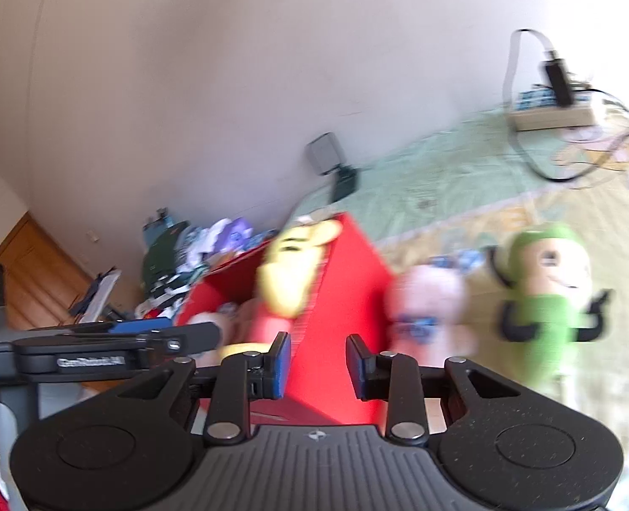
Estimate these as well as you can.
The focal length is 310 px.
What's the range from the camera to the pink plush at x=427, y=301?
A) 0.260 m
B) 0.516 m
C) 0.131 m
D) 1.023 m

A

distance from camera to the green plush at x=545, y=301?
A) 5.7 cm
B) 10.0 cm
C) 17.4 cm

C

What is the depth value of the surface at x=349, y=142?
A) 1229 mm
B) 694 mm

B

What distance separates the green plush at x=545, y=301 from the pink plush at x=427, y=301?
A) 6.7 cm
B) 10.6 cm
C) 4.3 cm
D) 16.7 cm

B

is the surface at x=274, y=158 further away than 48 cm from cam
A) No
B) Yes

B

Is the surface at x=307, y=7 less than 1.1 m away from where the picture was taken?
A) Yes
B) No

A

